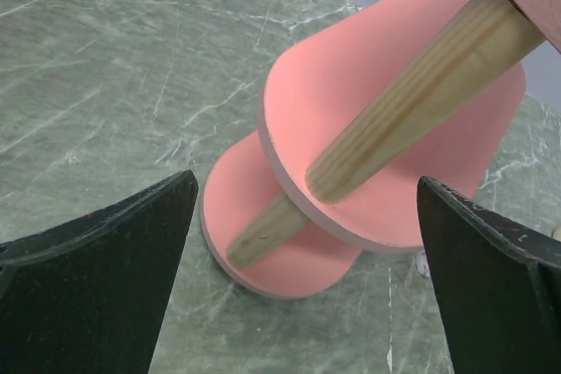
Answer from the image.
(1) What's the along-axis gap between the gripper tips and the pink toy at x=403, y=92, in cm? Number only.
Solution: 4.3
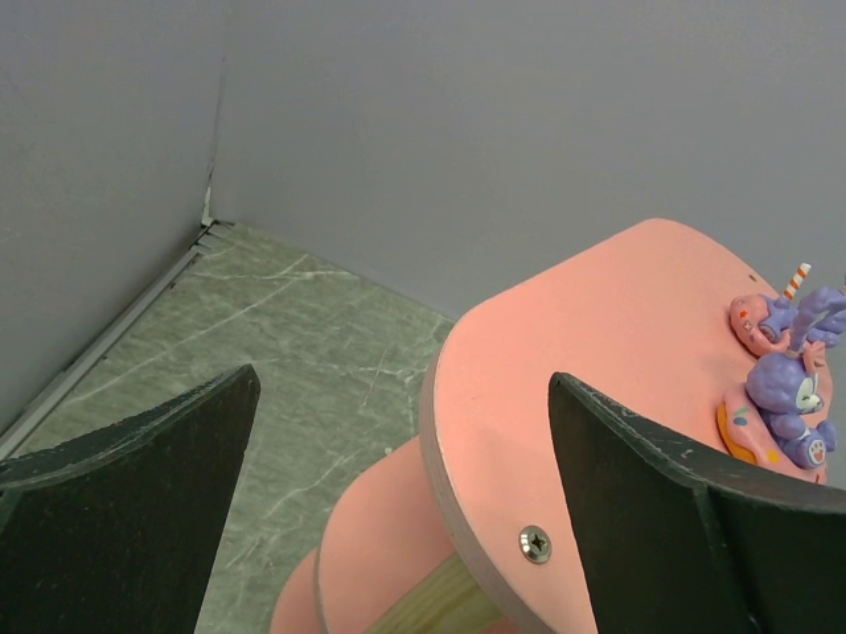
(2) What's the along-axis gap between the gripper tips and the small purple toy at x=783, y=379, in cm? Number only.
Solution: 5.5
